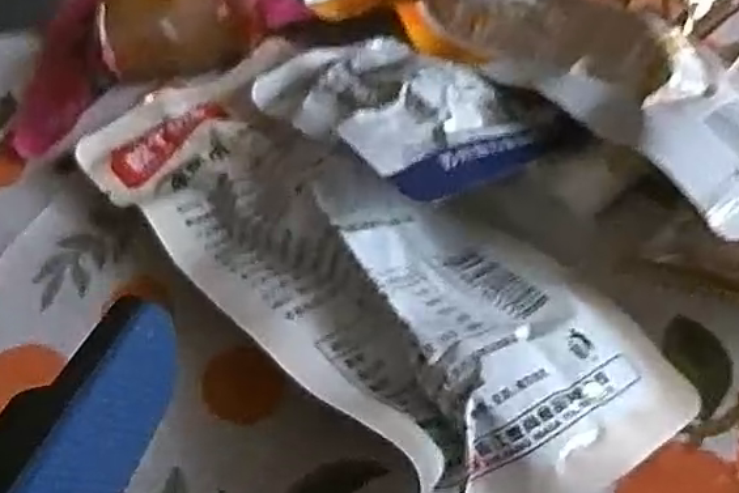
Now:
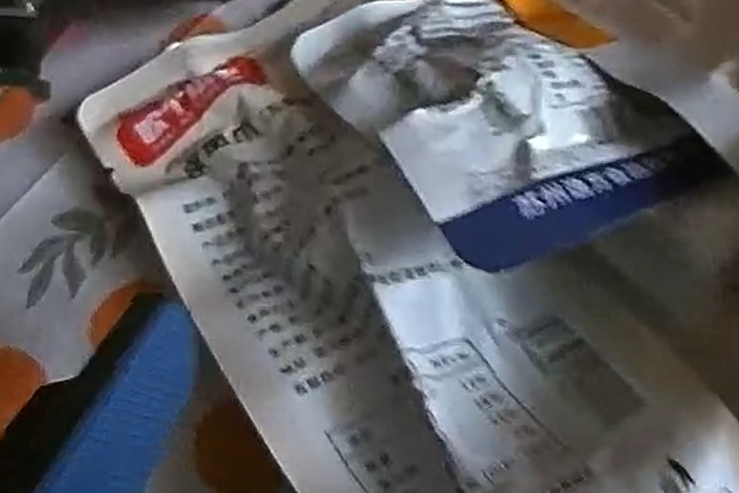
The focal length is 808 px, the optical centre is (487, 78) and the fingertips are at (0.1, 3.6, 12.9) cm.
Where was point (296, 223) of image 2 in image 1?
[272, 206]
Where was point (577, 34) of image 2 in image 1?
[469, 59]
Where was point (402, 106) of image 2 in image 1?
[345, 113]
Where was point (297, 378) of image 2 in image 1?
[286, 309]
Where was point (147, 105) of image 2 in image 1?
[134, 142]
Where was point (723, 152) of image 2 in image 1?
[583, 119]
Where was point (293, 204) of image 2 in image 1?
[266, 195]
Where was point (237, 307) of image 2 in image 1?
[230, 272]
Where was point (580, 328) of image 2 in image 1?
[493, 256]
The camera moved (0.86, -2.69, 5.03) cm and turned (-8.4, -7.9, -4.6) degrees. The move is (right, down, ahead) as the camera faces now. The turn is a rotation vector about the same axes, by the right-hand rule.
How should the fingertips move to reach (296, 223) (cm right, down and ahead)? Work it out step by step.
Same point in image 1: (272, 206)
Lens distortion: small
Without the rotation = (272, 206) rotated by (8.4, 7.9, 4.6) degrees = (385, 72)
Shift in y = 72 - 223 = -151 px
Pixels from centre = 72 - 78 = -6 px
Depth = (focal length * move down - pixels from centre * move ahead) / shift = (808 * (-2.69) - (-6) * 5.03) / (-151) = (-2173.52 - (-30.18)) / (-151) = -2143.34 / (-151) = 14.2 cm
Right of the camera ~ -3.5 cm
Down from the camera ~ 2.6 cm
Offset = (right, down, depth) - fingertips = (-3.5, 2.6, 14.2) - (0.1, 3.6, 12.9) = (-3.6, -1.0, 1.3) cm
Between the fingers? no
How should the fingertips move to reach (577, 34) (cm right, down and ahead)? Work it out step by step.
Same point in image 1: (469, 59)
Lens distortion: small
Without the rotation = (469, 59) rotated by (8.4, 7.9, 4.6) degrees = (588, -58)
Shift in y = -58 - 34 = -92 px
Pixels from centre = -58 - 78 = -136 px
Depth = (focal length * move down - pixels from centre * move ahead) / shift = (808 * (-2.69) - (-136) * 5.03) / (-92) = (-2173.52 - (-684.08)) / (-92) = -1489.44 / (-92) = 16.2 cm
Right of the camera = (x - centre x) * depth / focal length = (577 - 487) * 16.2 / 808 = 1.8 cm
Down from the camera = (y - centre y) * depth / focal length = (34 - 78) * 16.2 / 808 = -0.9 cm
Offset = (right, down, depth) - fingertips = (1.8, -0.9, 16.2) - (0.1, 3.6, 12.9) = (1.7, -4.5, 3.3) cm
Between the fingers? no
